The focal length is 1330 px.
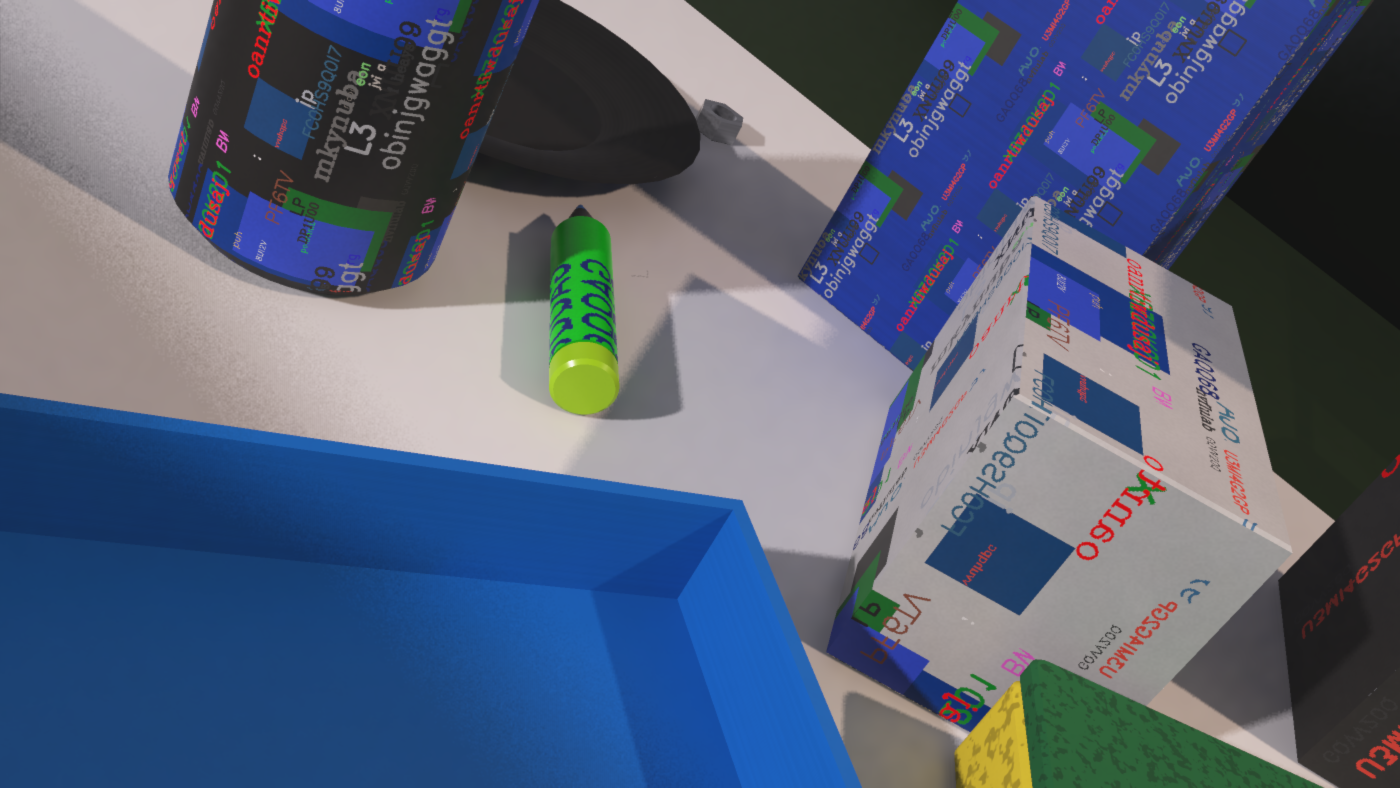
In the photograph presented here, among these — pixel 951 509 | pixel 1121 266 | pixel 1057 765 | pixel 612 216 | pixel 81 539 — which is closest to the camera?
pixel 81 539

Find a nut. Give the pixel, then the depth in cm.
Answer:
(719, 122), 48.9 cm

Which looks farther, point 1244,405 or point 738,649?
point 1244,405

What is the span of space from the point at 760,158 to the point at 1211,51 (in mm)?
189

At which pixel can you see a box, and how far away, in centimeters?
(1061, 482), 26.1 centimeters

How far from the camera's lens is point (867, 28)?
11.654 ft

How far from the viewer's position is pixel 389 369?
12.02 inches

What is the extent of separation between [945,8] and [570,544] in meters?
4.121

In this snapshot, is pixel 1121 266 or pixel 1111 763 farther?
pixel 1121 266

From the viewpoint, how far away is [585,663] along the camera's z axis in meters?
0.257

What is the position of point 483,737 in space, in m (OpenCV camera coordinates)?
(-0.038, 0.060, 0.233)

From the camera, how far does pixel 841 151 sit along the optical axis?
1.788ft

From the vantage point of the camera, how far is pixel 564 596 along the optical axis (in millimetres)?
269

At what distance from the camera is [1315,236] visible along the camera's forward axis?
368.9cm

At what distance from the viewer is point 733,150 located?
496 mm

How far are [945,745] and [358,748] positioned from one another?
131 millimetres

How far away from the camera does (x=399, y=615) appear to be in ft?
0.806

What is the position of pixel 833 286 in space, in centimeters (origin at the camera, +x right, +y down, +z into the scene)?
(4.3, -3.4, 42.8)

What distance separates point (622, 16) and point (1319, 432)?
2.515m
